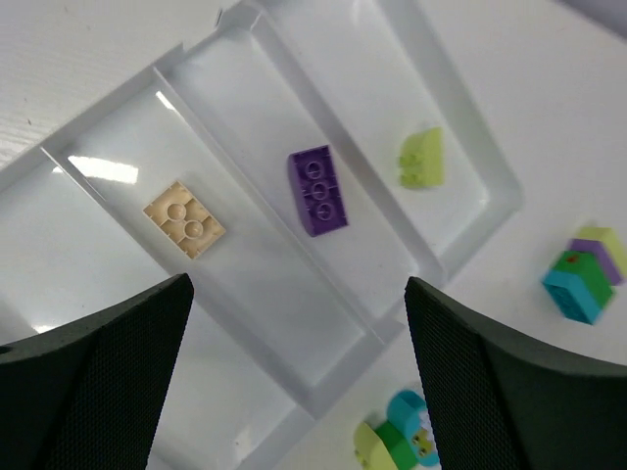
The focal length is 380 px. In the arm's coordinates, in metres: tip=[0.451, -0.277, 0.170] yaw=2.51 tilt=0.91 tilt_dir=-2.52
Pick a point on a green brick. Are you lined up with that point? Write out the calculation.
Green brick: at (580, 263)
Spot straight below the gripper: (230, 254)
Gap right in the picture ≈ 0.363 m
Gap up in the picture ≈ -0.013 m
Picture right, in the arm's axes = (cos(yaw), sin(yaw)) = (cos(2.51), sin(2.51)) = (-0.807, 0.590)
Picture up, in the arm's axes = (-sin(yaw), cos(yaw)) = (-0.590, -0.807)
Move = gap right · picture right + gap up · picture up = 0.363 · (-0.807, 0.590) + (-0.013) · (-0.590, -0.807) = (-0.285, 0.225) m
New position = tip + move = (0.451, -0.277) + (-0.285, 0.225) = (0.166, -0.052) m
Distance to move = √((-0.285)² + 0.225²) = 0.363 m
Lined up (within 0.02 m)? 0.363 ≥ 0.02, so no
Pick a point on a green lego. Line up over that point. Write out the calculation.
Green lego: at (421, 164)
Spot straight below the gripper: (230, 254)
Gap right in the picture ≈ 0.150 m
Gap up in the picture ≈ 0.075 m
Picture right, in the arm's axes = (cos(yaw), sin(yaw)) = (cos(2.51), sin(2.51)) = (-0.807, 0.590)
Picture up, in the arm's axes = (-sin(yaw), cos(yaw)) = (-0.590, -0.807)
Move = gap right · picture right + gap up · picture up = 0.150 · (-0.807, 0.590) + 0.075 · (-0.590, -0.807) = (-0.165, 0.028) m
New position = tip + move = (0.451, -0.277) + (-0.165, 0.028) = (0.286, -0.249) m
Distance to move = √((-0.165)² + 0.028²) = 0.167 m
Lined up before the move (within 0.02 m)? 0.167 ≥ 0.02, so no
